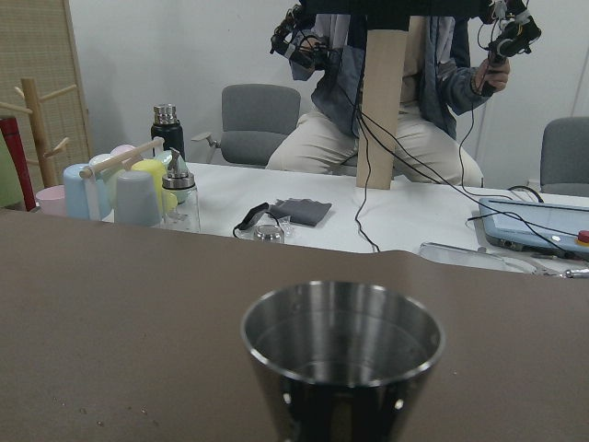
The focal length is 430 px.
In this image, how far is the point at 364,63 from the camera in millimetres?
1057

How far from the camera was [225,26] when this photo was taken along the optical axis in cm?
232.8

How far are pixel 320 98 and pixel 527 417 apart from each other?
1.280 meters

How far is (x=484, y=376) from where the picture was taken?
382 millimetres

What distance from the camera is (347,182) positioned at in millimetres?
1212

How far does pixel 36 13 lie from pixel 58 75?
229 millimetres

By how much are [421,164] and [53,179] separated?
103.3 centimetres

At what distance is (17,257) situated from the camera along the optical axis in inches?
22.05

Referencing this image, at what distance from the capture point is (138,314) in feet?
1.487

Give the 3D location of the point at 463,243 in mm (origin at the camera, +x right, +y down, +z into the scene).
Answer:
(341, 41, 867)

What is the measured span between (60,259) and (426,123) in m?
1.253

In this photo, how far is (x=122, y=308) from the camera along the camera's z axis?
46.3cm

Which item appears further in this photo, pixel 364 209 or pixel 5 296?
pixel 364 209

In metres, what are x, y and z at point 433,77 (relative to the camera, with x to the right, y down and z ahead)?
(0.454, -0.479, 1.408)

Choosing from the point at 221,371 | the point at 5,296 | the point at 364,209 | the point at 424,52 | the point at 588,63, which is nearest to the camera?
the point at 221,371

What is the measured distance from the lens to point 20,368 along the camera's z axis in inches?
14.82

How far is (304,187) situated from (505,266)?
58.6cm

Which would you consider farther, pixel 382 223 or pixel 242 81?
pixel 242 81

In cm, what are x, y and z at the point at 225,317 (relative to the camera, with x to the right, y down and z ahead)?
(-7.3, 9.9, 45.3)

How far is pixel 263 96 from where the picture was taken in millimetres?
2281

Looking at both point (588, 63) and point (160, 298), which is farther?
point (588, 63)

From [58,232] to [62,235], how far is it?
0.048 ft

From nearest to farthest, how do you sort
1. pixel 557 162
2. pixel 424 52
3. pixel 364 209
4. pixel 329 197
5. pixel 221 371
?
pixel 221 371, pixel 364 209, pixel 329 197, pixel 424 52, pixel 557 162
